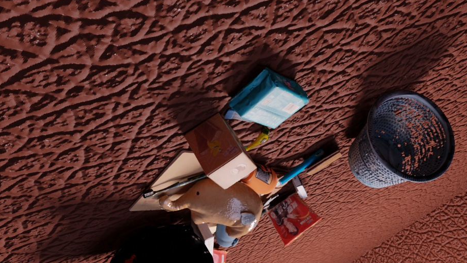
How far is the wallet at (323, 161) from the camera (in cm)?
122.3
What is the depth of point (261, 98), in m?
0.801
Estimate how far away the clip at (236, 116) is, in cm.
85.9
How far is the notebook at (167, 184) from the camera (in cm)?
99.8
